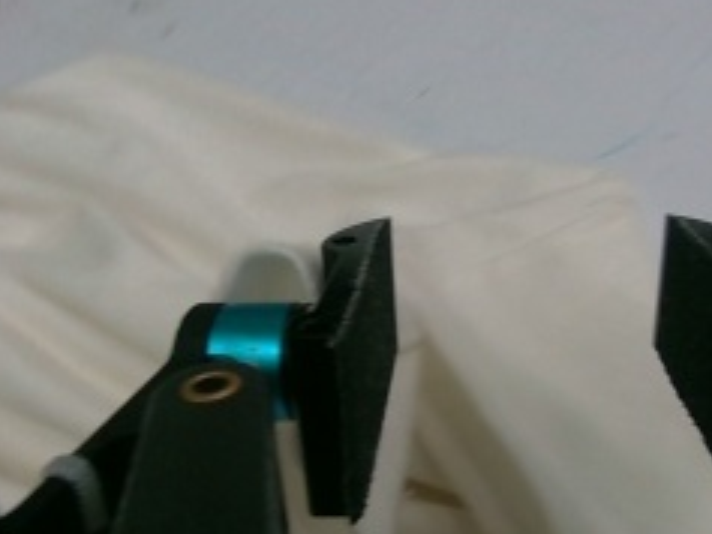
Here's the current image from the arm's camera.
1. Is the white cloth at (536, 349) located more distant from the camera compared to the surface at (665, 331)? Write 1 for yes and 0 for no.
1
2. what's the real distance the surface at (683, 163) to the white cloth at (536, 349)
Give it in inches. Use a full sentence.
The actual distance between the surface at (683, 163) and the white cloth at (536, 349) is close to 3.5 inches.
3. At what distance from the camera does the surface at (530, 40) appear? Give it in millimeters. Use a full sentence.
Looking through the camera, the surface at (530, 40) is about 239 millimeters away.
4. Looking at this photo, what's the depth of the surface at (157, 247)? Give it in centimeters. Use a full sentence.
The z-distance from the camera to the surface at (157, 247) is 19.8 centimeters.
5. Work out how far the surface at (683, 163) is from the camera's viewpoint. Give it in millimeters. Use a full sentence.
From where the picture was taken, the surface at (683, 163) is about 187 millimeters away.
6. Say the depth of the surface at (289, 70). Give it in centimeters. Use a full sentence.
Seen from the camera, the surface at (289, 70) lies at a depth of 25.7 centimeters.
